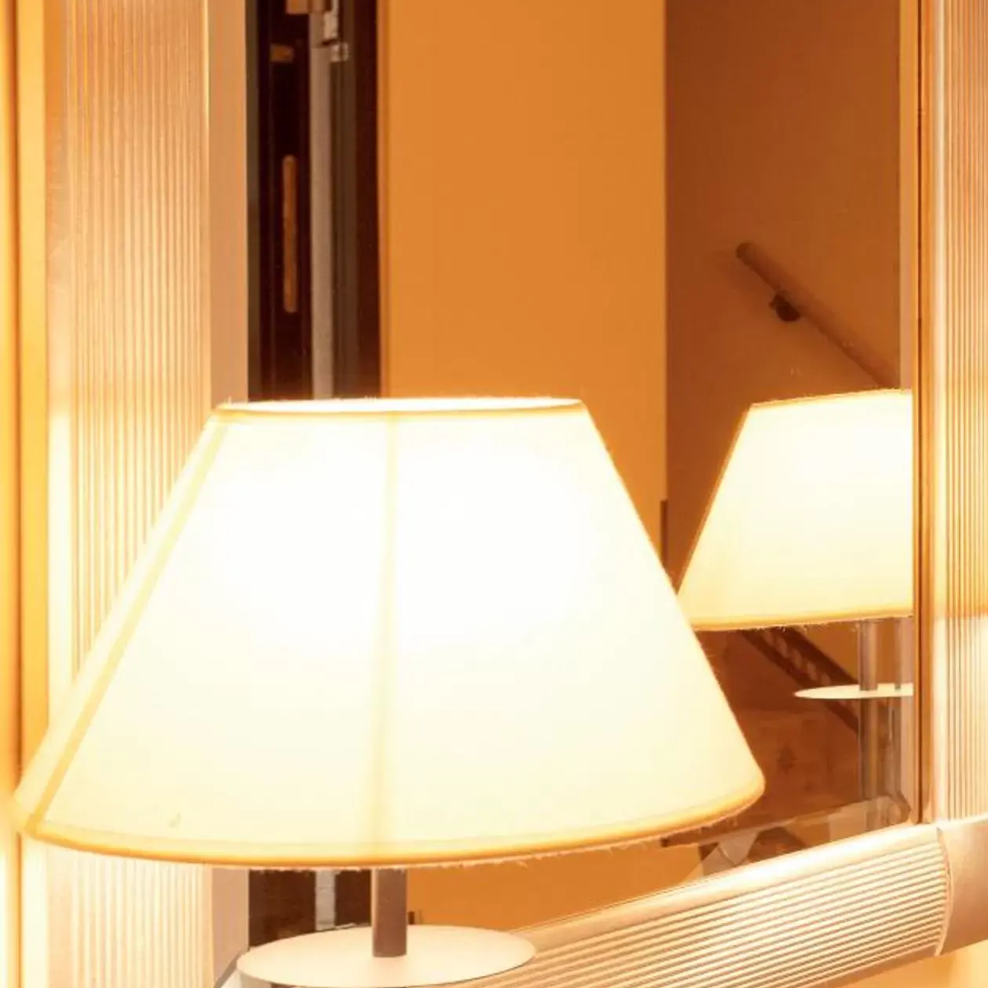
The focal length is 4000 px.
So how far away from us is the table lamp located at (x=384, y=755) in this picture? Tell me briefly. Maybe 1.35 m.
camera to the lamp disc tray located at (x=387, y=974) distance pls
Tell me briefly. I'd say 1.45 m.
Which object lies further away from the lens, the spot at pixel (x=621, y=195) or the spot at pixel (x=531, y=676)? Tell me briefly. The spot at pixel (x=621, y=195), it's more distant.
